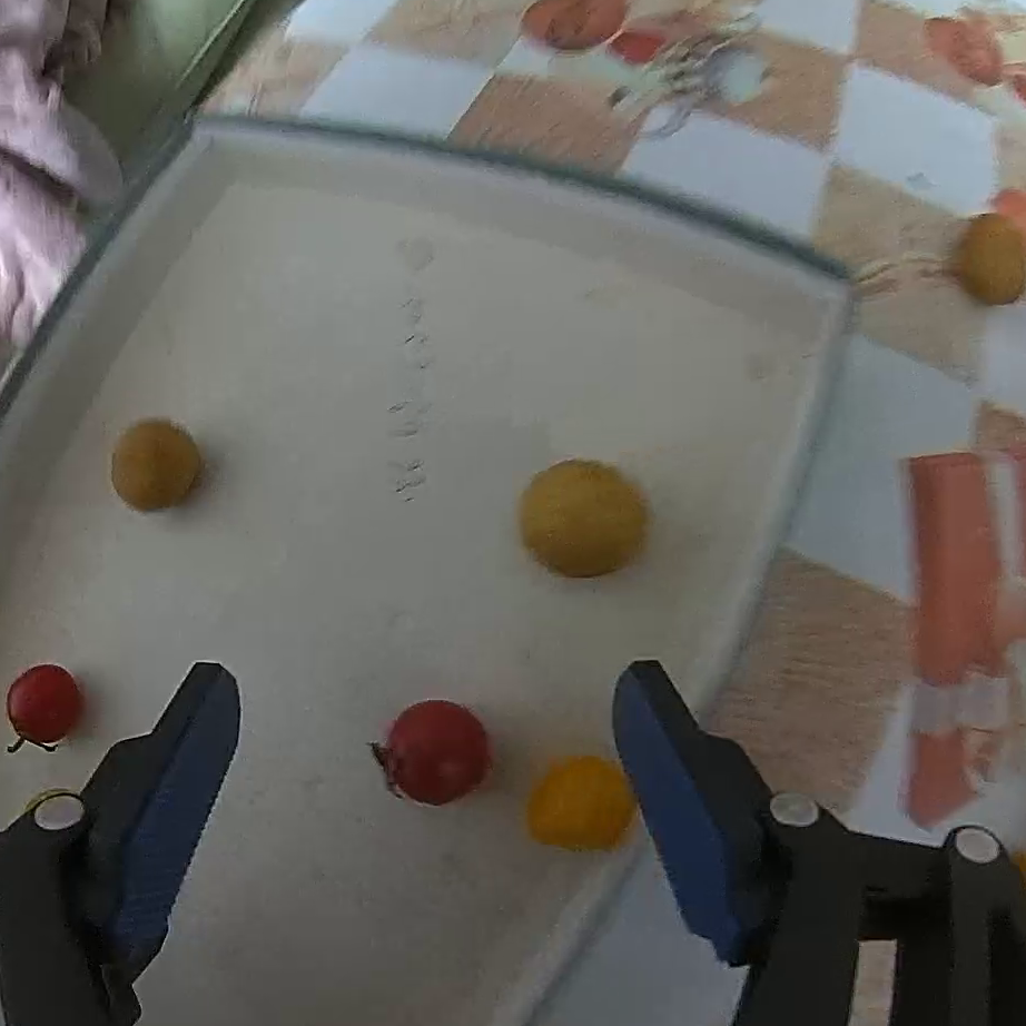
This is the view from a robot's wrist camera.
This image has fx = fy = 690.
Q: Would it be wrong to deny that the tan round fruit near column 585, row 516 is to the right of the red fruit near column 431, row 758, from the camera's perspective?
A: Yes
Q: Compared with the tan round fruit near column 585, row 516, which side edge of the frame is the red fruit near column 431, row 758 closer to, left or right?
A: Left
